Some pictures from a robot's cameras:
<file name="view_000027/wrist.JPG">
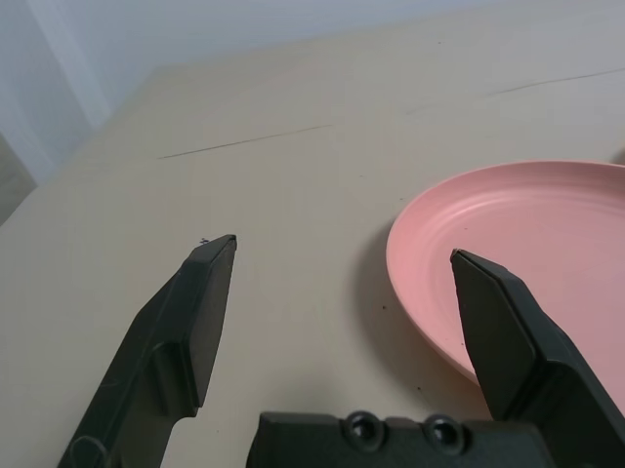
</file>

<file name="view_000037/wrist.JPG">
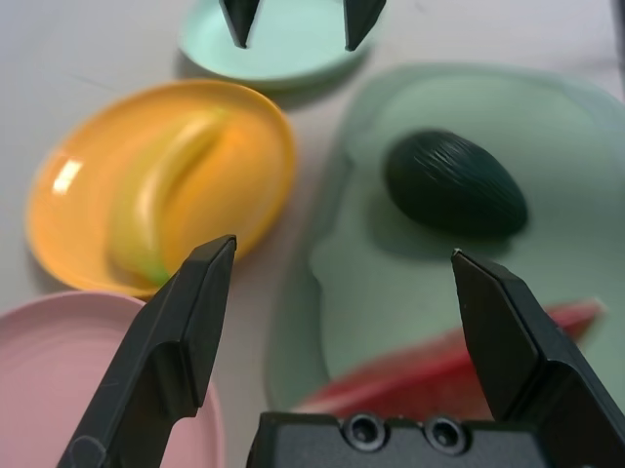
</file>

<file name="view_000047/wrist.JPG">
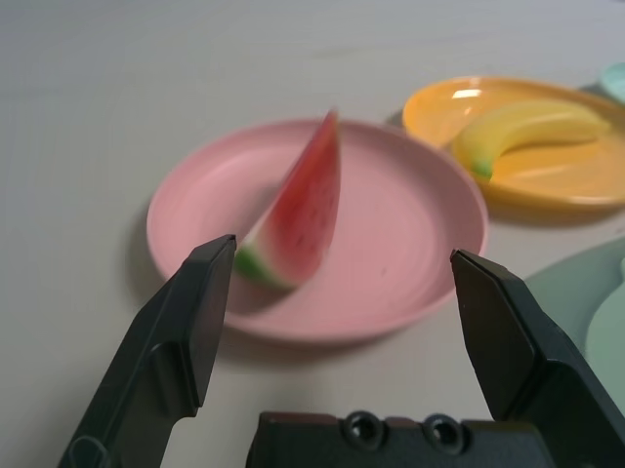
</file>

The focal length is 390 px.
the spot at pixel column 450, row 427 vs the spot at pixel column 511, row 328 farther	the spot at pixel column 511, row 328
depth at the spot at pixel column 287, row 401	17cm
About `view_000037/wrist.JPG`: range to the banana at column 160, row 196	28cm
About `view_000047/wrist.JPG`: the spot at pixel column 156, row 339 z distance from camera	8cm
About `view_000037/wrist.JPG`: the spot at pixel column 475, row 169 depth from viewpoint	22cm
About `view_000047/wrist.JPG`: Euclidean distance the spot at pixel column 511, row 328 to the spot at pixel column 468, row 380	9cm
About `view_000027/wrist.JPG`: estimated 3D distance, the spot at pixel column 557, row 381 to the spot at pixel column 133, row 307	24cm
